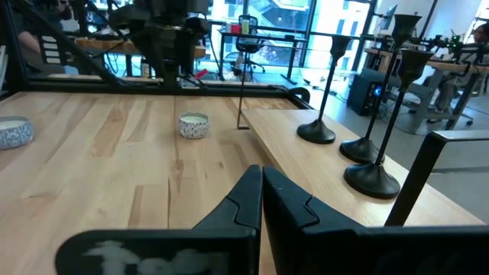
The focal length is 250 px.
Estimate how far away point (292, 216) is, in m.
0.06
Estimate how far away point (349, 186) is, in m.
0.32
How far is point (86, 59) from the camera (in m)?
0.63
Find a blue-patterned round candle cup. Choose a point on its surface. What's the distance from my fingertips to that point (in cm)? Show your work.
Where the fingertips would meet: pixel (267, 179), depth ≈ 10.9 cm
Blue-patterned round candle cup: pixel (192, 121), depth ≈ 50.3 cm
Ahead = object depth − fingertip depth = 50.3 − 10.9 = 39.4 cm
Right of the fingertips ≈ -11.3 cm
Down from the fingertips ≈ -5.2 cm
Straight-line distance = √(ahead² + right² + down²) = √(39.4² + (-11.3)² + (-5.2)²) = 41.3 cm
